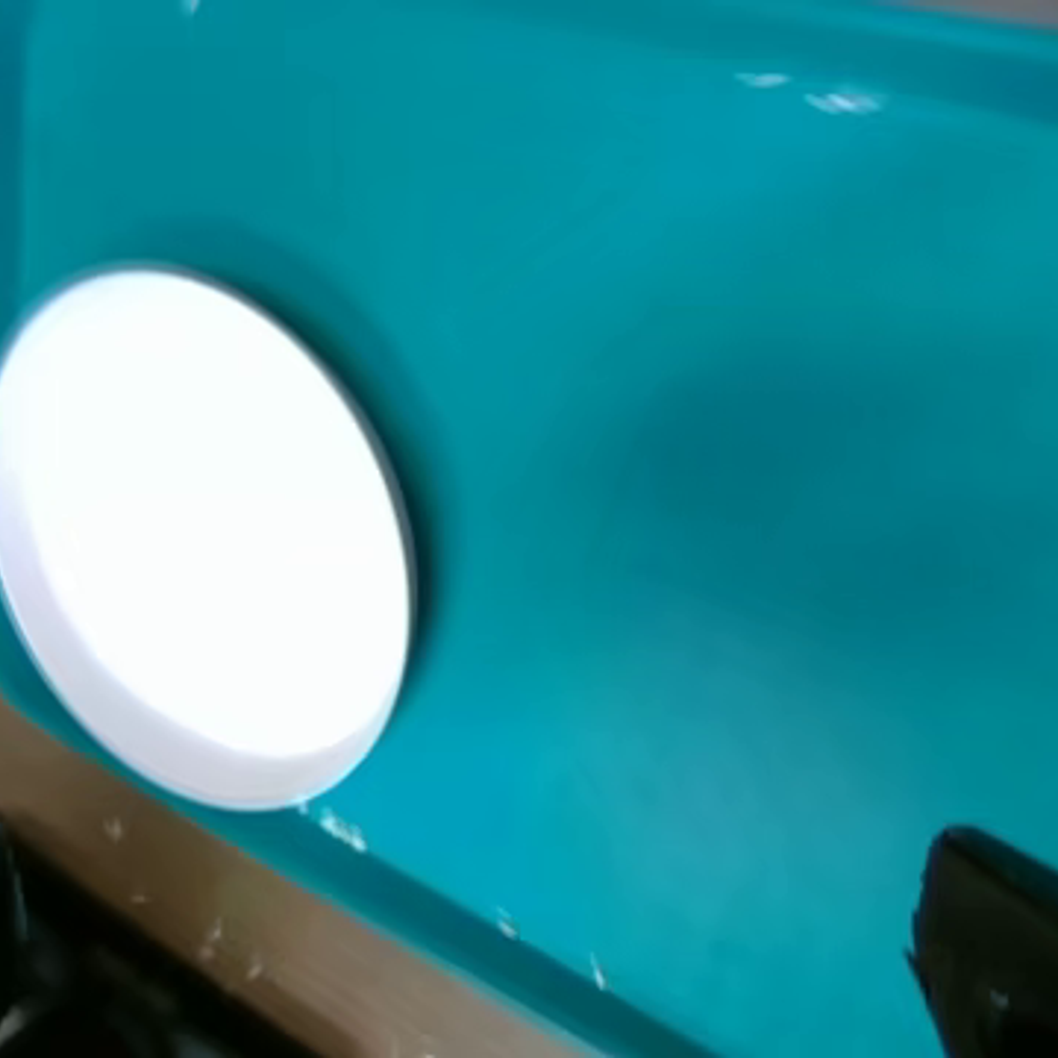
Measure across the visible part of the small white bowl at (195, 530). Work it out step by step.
Real size: about 18.6 cm
Edges: (65, 290), (329, 785)
Size in the image = sqrt((329 - 65)^2 + (785 - 290)^2) = 561 px
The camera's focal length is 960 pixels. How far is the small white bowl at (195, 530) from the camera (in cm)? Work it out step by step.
Depth = focal length * real size / size in the image = 960 * 18.6 / 561 = 31.8 cm
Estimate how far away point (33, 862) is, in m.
0.445
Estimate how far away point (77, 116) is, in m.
0.317
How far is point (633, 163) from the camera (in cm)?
24.1
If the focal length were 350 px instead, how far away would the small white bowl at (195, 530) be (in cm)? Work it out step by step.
Depth = focal length * real size / size in the image = 350 * 18.6 / 561 = 11.6 cm
